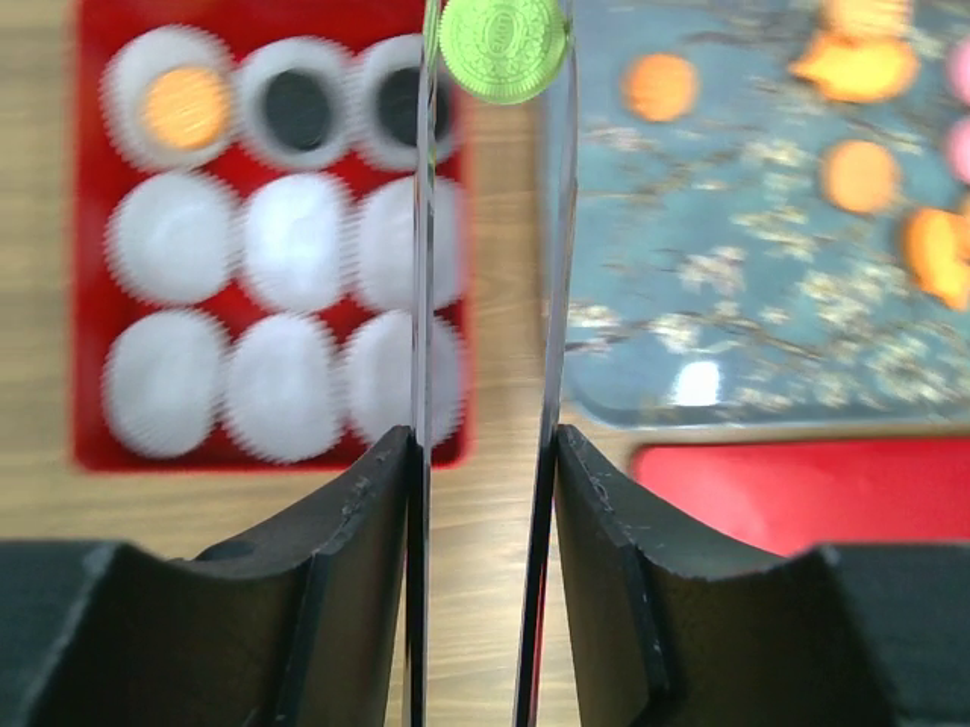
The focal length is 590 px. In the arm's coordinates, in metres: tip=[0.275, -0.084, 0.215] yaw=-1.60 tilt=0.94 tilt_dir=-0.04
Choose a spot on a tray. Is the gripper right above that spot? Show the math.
Tray: pixel (743, 309)
Going straight down, the gripper lands at: (479, 419)
Gap right in the image ≈ 0.160 m
Gap up in the image ≈ 0.066 m
Image right, in the arm's axes = (cos(yaw), sin(yaw)) = (cos(-1.60), sin(-1.60)) = (-0.029, -1.000)
Image up, in the arm's axes = (-sin(yaw), cos(yaw)) = (1.000, -0.029)
Move = gap right × image right + gap up × image up = 0.160 × (-0.029, -1.000) + 0.066 × (1.000, -0.029) = (0.061, -0.162) m
Target = tip + move = (0.275, -0.084) + (0.061, -0.162) = (0.336, -0.246) m
Length of the move = √(0.061² + (-0.162)²) = 0.173 m
Lined up (within 0.02 m)? 0.173 ≥ 0.02, so no
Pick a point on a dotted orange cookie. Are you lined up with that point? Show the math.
Dotted orange cookie: pixel (661, 79)
Going straight down, the gripper lands at: (479, 419)
Gap right in the image ≈ 0.110 m
Gap up in the image ≈ 0.205 m
Image right, in the arm's axes = (cos(yaw), sin(yaw)) = (cos(-1.60), sin(-1.60)) = (-0.029, -1.000)
Image up, in the arm's axes = (-sin(yaw), cos(yaw)) = (1.000, -0.029)
Move = gap right × image right + gap up × image up = 0.110 × (-0.029, -1.000) + 0.205 × (1.000, -0.029) = (0.202, -0.116) m
Target = tip + move = (0.275, -0.084) + (0.202, -0.116) = (0.477, -0.200) m
Length of the move = √(0.202² + (-0.116)²) = 0.233 m
Lined up (within 0.02 m)? 0.233 ≥ 0.02, so no
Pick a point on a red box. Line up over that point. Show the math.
Red box: pixel (102, 188)
Going straight down, the gripper lands at: (479, 419)
Gap right in the image ≈ -0.205 m
Gap up in the image ≈ 0.127 m
Image right, in the arm's axes = (cos(yaw), sin(yaw)) = (cos(-1.60), sin(-1.60)) = (-0.029, -1.000)
Image up, in the arm's axes = (-sin(yaw), cos(yaw)) = (1.000, -0.029)
Move = gap right × image right + gap up × image up = -0.205 × (-0.029, -1.000) + 0.127 × (1.000, -0.029) = (0.133, 0.201) m
Target = tip + move = (0.275, -0.084) + (0.133, 0.201) = (0.408, 0.117) m
Length of the move = √(0.133² + 0.201²) = 0.241 m
Lined up to begin with (within 0.02 m)? 0.241 ≥ 0.02, so no
